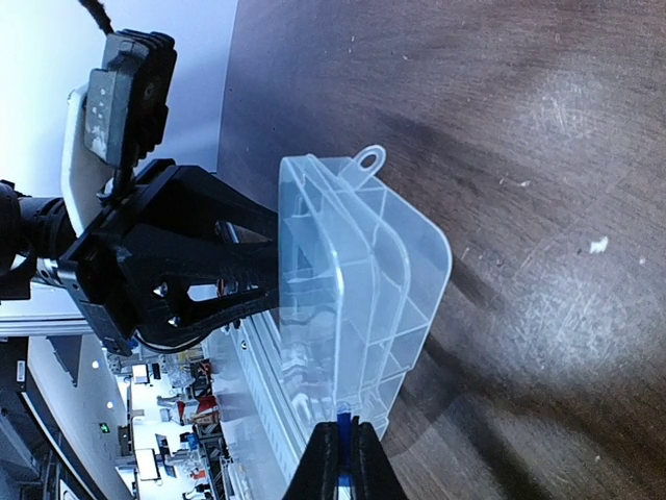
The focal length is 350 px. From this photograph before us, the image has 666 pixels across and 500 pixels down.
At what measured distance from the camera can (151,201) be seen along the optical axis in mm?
151

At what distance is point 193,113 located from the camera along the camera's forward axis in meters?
0.499

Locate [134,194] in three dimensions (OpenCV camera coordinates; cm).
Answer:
(-10.1, -2.7, 15.5)

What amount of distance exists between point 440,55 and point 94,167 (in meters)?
0.146

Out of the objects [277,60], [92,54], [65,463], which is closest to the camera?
[277,60]

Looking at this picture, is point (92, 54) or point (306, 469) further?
point (92, 54)

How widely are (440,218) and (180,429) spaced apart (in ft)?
12.112

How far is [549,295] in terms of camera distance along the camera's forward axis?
0.231 feet

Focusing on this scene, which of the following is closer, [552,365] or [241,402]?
[552,365]

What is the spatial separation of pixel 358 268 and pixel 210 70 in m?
0.527

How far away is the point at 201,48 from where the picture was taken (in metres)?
0.452

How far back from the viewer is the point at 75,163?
0.116 meters

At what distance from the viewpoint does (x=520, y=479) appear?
7.3 cm

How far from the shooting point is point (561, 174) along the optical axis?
2.60 inches

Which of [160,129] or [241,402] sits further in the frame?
[241,402]

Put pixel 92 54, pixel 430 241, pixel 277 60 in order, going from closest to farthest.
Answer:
1. pixel 430 241
2. pixel 277 60
3. pixel 92 54

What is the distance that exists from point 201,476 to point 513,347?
11.352ft

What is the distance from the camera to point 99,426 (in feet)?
12.386

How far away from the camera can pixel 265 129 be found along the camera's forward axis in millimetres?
264

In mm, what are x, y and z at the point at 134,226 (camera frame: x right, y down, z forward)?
(-87, -9, 134)

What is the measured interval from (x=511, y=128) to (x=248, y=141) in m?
0.286

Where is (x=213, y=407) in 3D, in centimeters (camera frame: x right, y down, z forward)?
(-27.1, 34.8, 68.3)

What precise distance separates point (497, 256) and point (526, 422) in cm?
4.4
